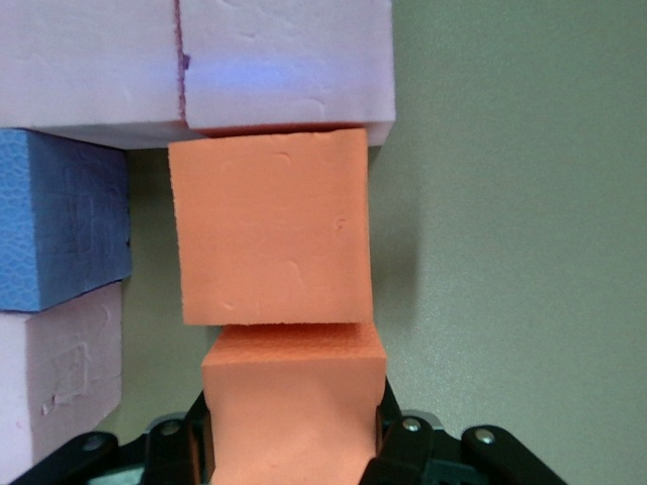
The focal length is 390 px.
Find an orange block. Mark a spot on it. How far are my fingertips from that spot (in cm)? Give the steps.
Where the fingertips would meet: at (300, 386), depth ≈ 16.4 cm
Orange block: at (273, 206), depth ≈ 11.9 cm
Forward = object depth - fingertip depth = 11.9 - 16.4 = -4.5 cm
Right of the fingertips ≈ -0.5 cm
Down from the fingertips ≈ -7.1 cm
Straight-line distance = √(forward² + right² + down²) = √((-4.5)² + (-0.5)² + (-7.1)²) = 8.4 cm
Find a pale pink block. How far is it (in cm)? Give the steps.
Position in the image: (281, 63)
Opposite edges: (186, 72), (392, 72)
Apparent size = 392 - 186 = 206 px
Actual size ≈ 6.1 cm
Distance = focal length × actual size / apparent size = 390 × 6.1 / 206 = 11.5 cm
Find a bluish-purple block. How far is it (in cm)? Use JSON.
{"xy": [64, 187], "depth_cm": 13.8}
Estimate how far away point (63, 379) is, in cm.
14.9
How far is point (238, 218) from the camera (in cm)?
12.0
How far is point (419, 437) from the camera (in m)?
0.108
